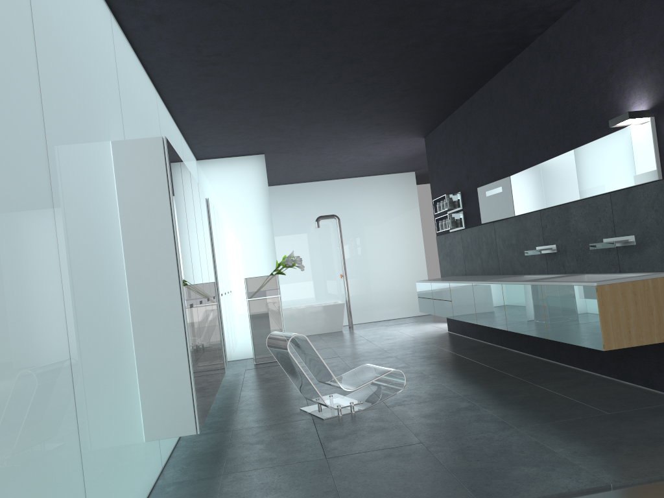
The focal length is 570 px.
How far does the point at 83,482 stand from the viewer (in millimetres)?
2846

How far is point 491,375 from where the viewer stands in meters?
6.70

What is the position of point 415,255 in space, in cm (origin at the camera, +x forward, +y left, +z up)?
(1503, -218, 17)

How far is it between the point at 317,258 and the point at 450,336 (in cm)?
515

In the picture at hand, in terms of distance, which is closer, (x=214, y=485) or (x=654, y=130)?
(x=214, y=485)

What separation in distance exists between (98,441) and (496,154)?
6.51m

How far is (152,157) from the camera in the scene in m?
4.25

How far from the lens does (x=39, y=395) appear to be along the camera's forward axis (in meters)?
2.44

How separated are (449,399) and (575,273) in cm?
199

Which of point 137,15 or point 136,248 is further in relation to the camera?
point 137,15

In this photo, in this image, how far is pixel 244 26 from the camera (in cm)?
534

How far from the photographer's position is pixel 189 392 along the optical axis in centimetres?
423

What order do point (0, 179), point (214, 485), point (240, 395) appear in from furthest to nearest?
point (240, 395), point (214, 485), point (0, 179)

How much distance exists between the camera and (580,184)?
597 cm

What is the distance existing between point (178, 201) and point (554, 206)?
4.28 metres

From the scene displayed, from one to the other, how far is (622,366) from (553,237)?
1.67m

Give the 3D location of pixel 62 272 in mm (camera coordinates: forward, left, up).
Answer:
(2894, 1356, -53)

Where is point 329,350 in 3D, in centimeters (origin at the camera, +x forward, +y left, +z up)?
(1051, 4, -163)

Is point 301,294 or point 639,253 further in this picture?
point 301,294

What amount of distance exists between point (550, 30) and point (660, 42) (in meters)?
1.78

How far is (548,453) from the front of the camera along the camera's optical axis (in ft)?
13.0

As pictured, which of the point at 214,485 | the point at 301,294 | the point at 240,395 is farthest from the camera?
the point at 301,294

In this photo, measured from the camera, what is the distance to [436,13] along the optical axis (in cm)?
557
